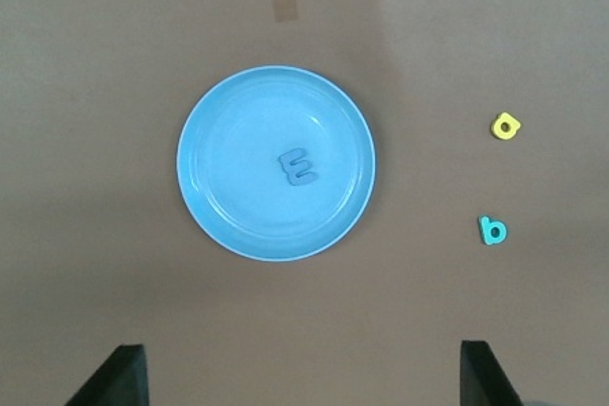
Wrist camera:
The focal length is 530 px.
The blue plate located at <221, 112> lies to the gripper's left.
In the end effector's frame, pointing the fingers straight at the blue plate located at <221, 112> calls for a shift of 0.11m to the left and 0.07m up.
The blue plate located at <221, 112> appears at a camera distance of 0.54m.
